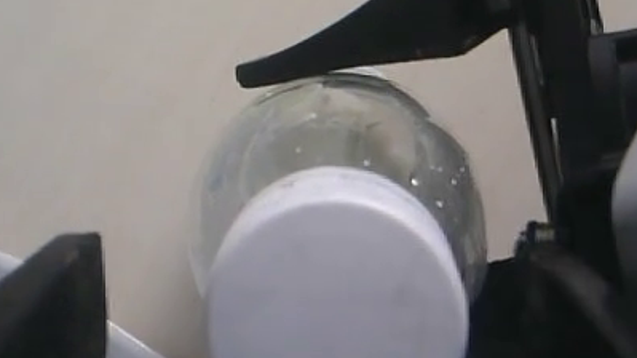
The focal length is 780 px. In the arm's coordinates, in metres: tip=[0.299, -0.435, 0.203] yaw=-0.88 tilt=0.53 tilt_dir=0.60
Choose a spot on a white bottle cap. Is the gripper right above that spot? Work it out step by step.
White bottle cap: at (337, 307)
Where the gripper would land: (317, 295)
Error right in the picture ≈ 0.003 m
Error up in the picture ≈ -0.001 m
Picture right, in the arm's axes = (cos(yaw), sin(yaw)) = (cos(-0.88), sin(-0.88)) = (0.637, -0.771)
Picture up, in the arm's axes = (-sin(yaw), cos(yaw)) = (0.771, 0.637)
Move = error right * picture right + error up * picture up = 0.003 * (0.637, -0.771) + (-0.001) * (0.771, 0.637) = (0.001, -0.003) m
Goal = tip + move = (0.299, -0.435) + (0.001, -0.003) = (0.300, -0.438) m
Length of the move = sqrt(0.001^2 + (-0.003)^2) = 0.003 m
Lined up (within 0.02 m)? 0.003 < 0.02, so yes
